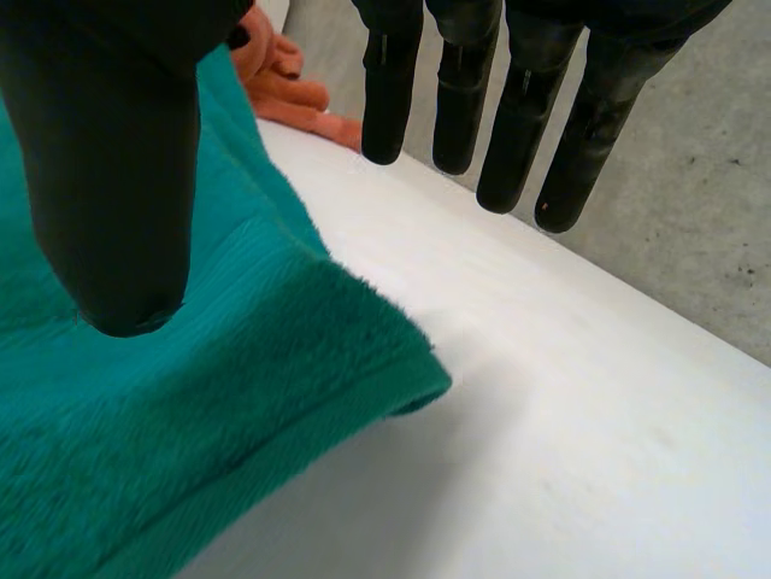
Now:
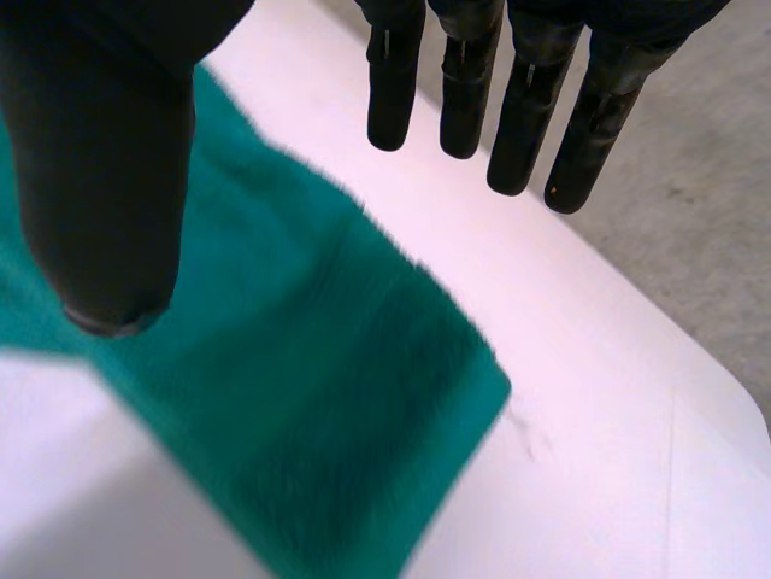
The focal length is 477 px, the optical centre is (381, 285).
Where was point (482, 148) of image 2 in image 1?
[698, 326]
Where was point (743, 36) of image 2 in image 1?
out of view
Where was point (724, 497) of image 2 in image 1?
out of view
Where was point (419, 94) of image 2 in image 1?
[607, 273]
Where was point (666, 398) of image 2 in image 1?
out of view
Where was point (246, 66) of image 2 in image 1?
[505, 299]
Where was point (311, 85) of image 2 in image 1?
[554, 300]
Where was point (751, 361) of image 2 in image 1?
out of view
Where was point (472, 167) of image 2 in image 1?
[720, 358]
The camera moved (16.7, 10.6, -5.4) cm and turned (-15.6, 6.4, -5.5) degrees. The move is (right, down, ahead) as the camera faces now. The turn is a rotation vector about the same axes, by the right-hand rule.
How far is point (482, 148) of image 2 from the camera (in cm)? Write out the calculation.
Same point in image 1: (698, 326)
Lens distortion: small
Without the rotation = (698, 326) rotated by (15.6, -6.4, 5.5) degrees = (629, 223)
Parallax in x = 629 - 482 = 147 px
Pixels from centre = 629 - 381 = 248 px
Depth = (focal length × move right - pixels from centre × move ahead) / parallax = (477 × 16.7 - 248 × (-5.4)) / 147 = (7965.9 - (-1339.2)) / 147 = 9305.1 / 147 = 63.3 cm
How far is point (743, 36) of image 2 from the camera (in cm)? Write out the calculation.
Same point in image 1: out of view, so can't triangulate
Estimated depth ≈ 46.0 cm
